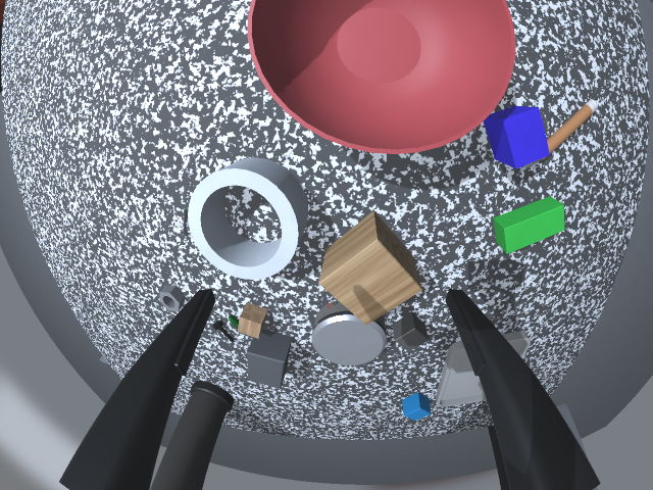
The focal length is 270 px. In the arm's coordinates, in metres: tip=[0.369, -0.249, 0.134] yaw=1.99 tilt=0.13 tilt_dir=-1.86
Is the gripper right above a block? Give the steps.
Block: pixel (369, 270)
Spot straight below the gripper: (347, 184)
Error right in the picture ≈ 0.021 m
Error up in the picture ≈ -0.051 m
Picture right, in the arm's axes = (cos(yaw), sin(yaw)) = (cos(1.99), sin(1.99)) = (-0.407, 0.913)
Picture up, in the arm's axes = (-sin(yaw), cos(yaw)) = (-0.913, -0.407)
Move = error right × picture right + error up × picture up = 0.021 × (-0.407, 0.913) + (-0.051) × (-0.913, -0.407) = (0.038, 0.040) m
Target = tip + move = (0.369, -0.249) + (0.038, 0.040) = (0.407, -0.209) m
Distance to move = √(0.038² + 0.040²) = 0.055 m
Lined up (within 0.02 m)? 0.055 ≥ 0.02, so no
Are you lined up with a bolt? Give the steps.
Bolt: pixel (185, 223)
Spot straight below the gripper: (347, 184)
Error right in the picture ≈ -0.178 m
Error up in the picture ≈ -0.041 m
Picture right, in the arm's axes = (cos(yaw), sin(yaw)) = (cos(1.99), sin(1.99)) = (-0.407, 0.913)
Picture up, in the arm's axes = (-sin(yaw), cos(yaw)) = (-0.913, -0.407)
Move = error right × picture right + error up × picture up = -0.178 × (-0.407, 0.913) + (-0.041) × (-0.913, -0.407) = (0.110, -0.146) m
Target = tip + move = (0.369, -0.249) + (0.110, -0.146) = (0.479, -0.395) m
Distance to move = √(0.110² + (-0.146)²) = 0.183 m
Lined up (within 0.02 m)? 0.183 ≥ 0.02, so no
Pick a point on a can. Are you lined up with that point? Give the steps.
Can: pixel (347, 336)
Spot straight below the gripper: (347, 184)
Error right in the picture ≈ 0.006 m
Error up in the picture ≈ -0.155 m
Picture right, in the arm's axes = (cos(yaw), sin(yaw)) = (cos(1.99), sin(1.99)) = (-0.407, 0.913)
Picture up, in the arm's axes = (-sin(yaw), cos(yaw)) = (-0.913, -0.407)
Move = error right × picture right + error up × picture up = 0.006 × (-0.407, 0.913) + (-0.155) × (-0.913, -0.407) = (0.139, 0.069) m
Target = tip + move = (0.369, -0.249) + (0.139, 0.069) = (0.508, -0.180) m
Distance to move = √(0.139² + 0.069²) = 0.155 m
Lined up (within 0.02 m)? 0.155 ≥ 0.02, so no
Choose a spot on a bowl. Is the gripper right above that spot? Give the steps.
Bowl: pixel (384, 67)
Spot straight below the gripper: (347, 184)
Error right in the picture ≈ 0.029 m
Error up in the picture ≈ 0.106 m
Picture right, in the arm's axes = (cos(yaw), sin(yaw)) = (cos(1.99), sin(1.99)) = (-0.407, 0.913)
Picture up, in the arm's axes = (-sin(yaw), cos(yaw)) = (-0.913, -0.407)
Move = error right × picture right + error up × picture up = 0.029 × (-0.407, 0.913) + 0.106 × (-0.913, -0.407) = (-0.109, -0.017) m
Target = tip + move = (0.369, -0.249) + (-0.109, -0.017) = (0.260, -0.266) m
Distance to move = √((-0.109)² + (-0.017)²) = 0.110 m
Lined up (within 0.02 m)? 0.110 ≥ 0.02, so no
